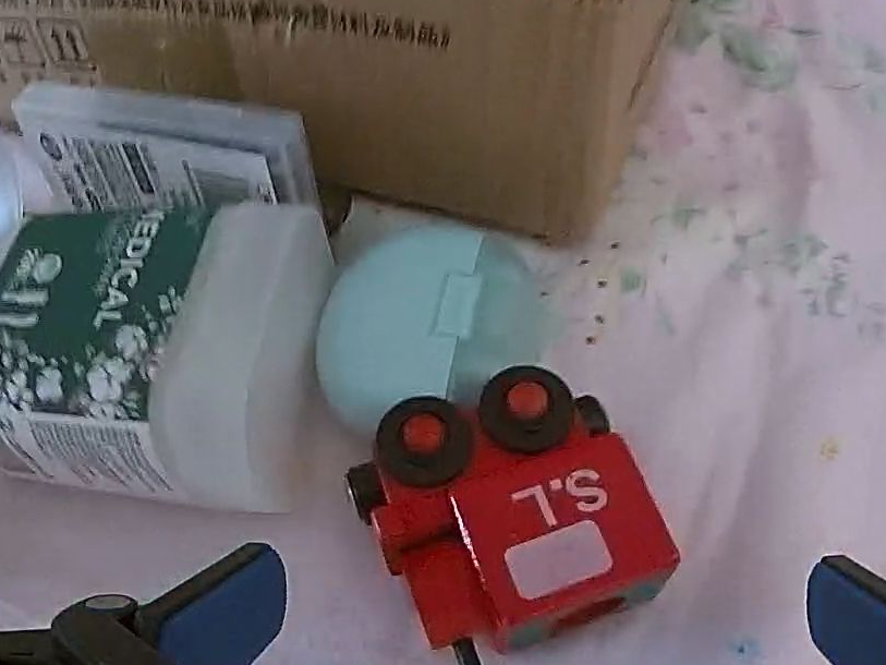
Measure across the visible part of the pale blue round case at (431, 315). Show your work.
Physical span ≈ 5.5 cm
Edge pixels: (314, 360), (533, 276)
Apparent span = sqrt((533 - 314)^2 + (360 - 276)^2) = 235 px
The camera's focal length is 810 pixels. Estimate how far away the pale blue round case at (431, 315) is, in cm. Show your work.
Depth = focal length * physical span / apparent span = 810 * 5.5 / 235 = 19.0 cm
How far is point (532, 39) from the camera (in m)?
0.16
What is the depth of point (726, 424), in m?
0.19
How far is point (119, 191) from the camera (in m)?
0.19
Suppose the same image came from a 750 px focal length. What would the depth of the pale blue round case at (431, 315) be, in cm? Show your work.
Depth = focal length * physical span / apparent span = 750 * 5.5 / 235 = 17.6 cm
